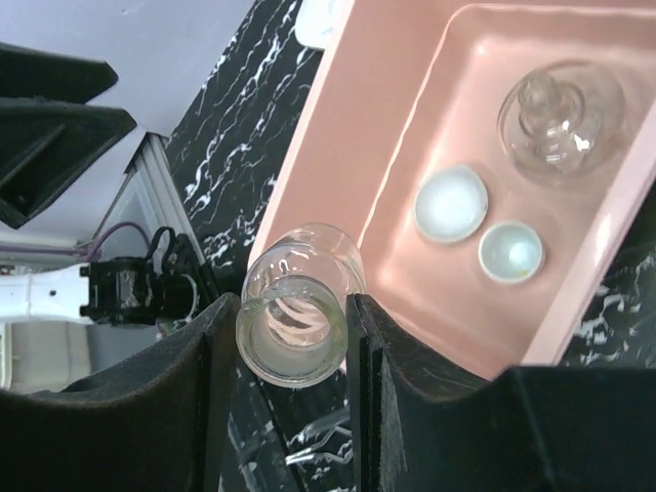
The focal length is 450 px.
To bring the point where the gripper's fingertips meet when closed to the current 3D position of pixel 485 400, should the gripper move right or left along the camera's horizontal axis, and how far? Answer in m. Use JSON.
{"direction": "right", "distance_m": 0.026}

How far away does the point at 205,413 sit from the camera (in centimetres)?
8.7

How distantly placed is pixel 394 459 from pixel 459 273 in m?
0.326

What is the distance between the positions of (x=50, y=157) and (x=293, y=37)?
396mm

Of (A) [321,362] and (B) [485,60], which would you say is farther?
(B) [485,60]

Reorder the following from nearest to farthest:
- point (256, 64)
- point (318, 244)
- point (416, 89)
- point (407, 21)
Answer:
point (318, 244), point (407, 21), point (416, 89), point (256, 64)

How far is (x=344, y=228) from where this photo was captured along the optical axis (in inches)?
14.80

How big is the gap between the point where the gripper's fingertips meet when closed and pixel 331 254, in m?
0.023

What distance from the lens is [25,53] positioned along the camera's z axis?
0.896ft

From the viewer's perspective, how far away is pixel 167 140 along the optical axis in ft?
2.391

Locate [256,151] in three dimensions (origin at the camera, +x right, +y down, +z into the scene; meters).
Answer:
(-0.093, -0.123, 0.575)

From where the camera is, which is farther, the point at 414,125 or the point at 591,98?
the point at 414,125

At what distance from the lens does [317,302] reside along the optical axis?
138 mm

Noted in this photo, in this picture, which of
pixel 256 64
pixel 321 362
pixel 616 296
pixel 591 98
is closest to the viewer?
pixel 321 362

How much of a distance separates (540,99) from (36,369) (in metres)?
0.821

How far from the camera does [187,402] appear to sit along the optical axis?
0.078m

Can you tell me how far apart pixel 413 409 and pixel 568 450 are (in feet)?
0.074

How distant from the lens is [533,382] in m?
0.035

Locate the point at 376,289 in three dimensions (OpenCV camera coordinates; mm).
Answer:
(45, 41, 421)

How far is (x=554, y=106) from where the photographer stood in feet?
0.918

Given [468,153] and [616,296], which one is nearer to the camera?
[616,296]

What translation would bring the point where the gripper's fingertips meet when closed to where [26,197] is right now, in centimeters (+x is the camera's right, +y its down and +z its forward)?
(-15.3, -4.5, 8.8)

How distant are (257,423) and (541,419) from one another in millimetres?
532

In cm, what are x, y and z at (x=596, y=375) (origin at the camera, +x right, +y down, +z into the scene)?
(2.1, 1.0, 3.5)

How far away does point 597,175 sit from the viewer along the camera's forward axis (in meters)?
0.321

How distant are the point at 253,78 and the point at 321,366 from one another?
53.7 centimetres

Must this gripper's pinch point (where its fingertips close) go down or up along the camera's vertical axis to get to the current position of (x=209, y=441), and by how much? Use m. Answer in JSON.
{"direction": "down", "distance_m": 0.022}
